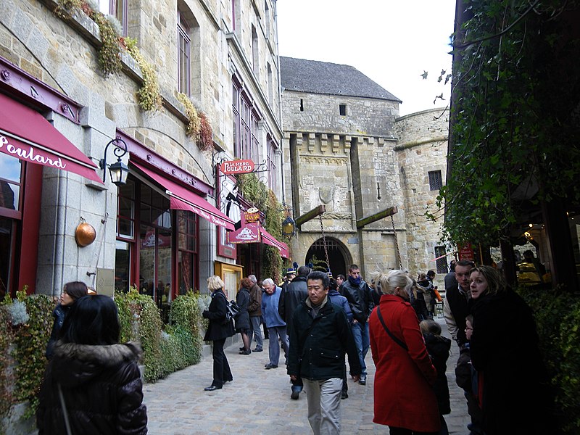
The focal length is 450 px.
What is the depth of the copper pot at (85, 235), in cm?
526.2
